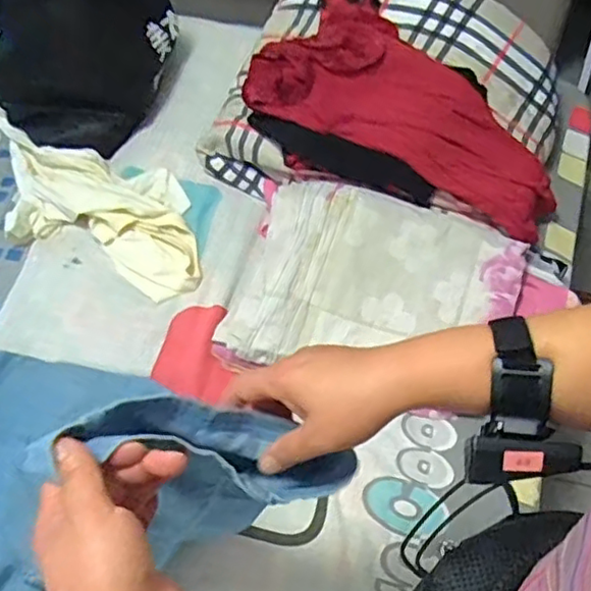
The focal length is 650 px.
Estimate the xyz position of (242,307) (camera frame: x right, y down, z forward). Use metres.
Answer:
(-0.076, 0.020, 1.011)

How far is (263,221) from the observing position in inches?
46.09

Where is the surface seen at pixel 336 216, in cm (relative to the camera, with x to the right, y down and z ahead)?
(6.6, -11.7, 99.8)

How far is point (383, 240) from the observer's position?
98.3cm

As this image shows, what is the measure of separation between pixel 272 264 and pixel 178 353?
200 millimetres

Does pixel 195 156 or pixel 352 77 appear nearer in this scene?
pixel 352 77

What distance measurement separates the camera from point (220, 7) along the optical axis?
6.635ft

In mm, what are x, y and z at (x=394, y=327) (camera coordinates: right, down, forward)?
(146, 48, 943)

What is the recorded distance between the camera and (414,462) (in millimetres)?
882

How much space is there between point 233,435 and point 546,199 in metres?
0.77

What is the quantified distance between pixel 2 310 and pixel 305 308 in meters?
0.51

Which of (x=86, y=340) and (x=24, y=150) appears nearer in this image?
(x=86, y=340)

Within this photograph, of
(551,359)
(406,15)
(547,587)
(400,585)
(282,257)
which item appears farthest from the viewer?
(406,15)

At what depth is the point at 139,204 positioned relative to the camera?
3.880ft

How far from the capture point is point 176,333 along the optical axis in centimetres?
106.5

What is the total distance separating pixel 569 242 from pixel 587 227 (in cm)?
57.8

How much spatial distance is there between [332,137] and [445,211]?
0.21 metres

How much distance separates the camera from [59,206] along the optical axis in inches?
47.27

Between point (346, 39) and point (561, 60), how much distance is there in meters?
1.17

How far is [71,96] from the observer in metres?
1.26

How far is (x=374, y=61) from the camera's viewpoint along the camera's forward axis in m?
1.05

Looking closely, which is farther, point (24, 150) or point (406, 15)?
point (24, 150)

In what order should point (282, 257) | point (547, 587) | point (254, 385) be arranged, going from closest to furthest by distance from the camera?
point (547, 587)
point (254, 385)
point (282, 257)
